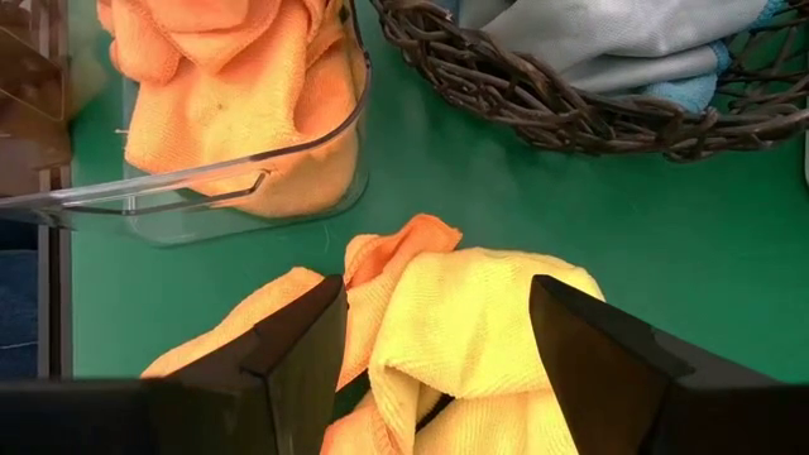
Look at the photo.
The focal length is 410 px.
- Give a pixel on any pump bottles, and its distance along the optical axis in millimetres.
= No pump bottles in view.
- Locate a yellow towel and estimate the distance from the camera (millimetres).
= x=469, y=315, 180 millimeters
